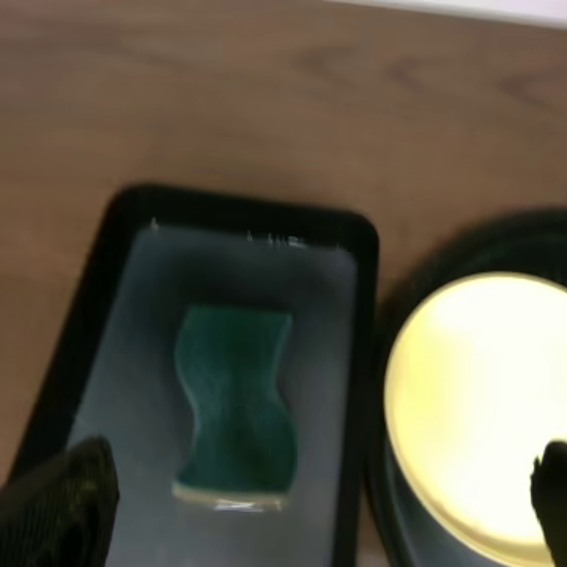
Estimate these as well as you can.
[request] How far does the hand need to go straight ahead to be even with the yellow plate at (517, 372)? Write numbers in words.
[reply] Two hundred twenty-one millimetres
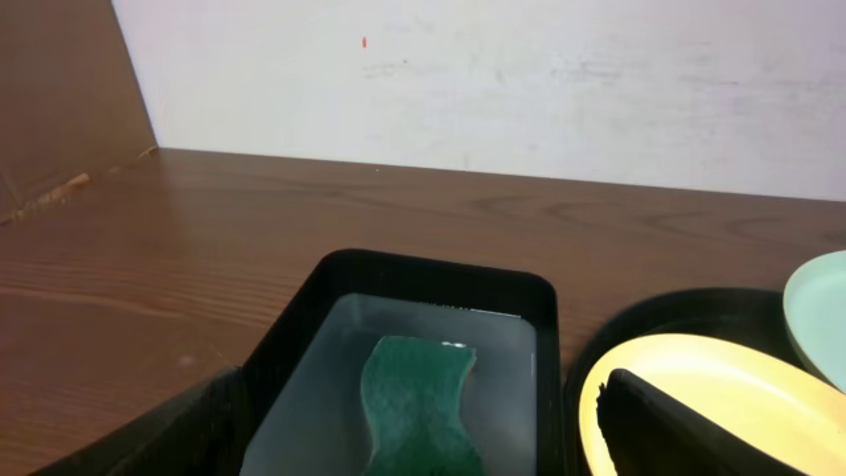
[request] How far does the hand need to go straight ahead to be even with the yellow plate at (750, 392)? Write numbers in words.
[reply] One hundred forty-one millimetres
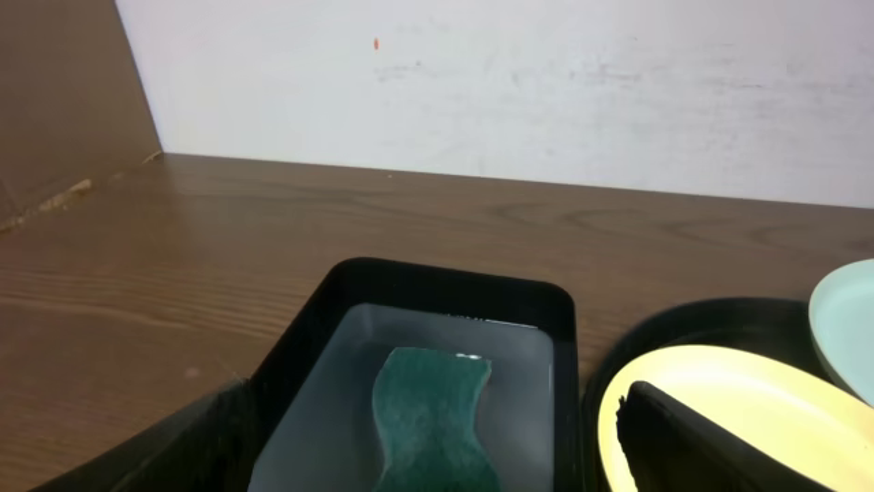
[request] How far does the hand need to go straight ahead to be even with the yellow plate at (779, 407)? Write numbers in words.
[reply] One hundred thirty-nine millimetres
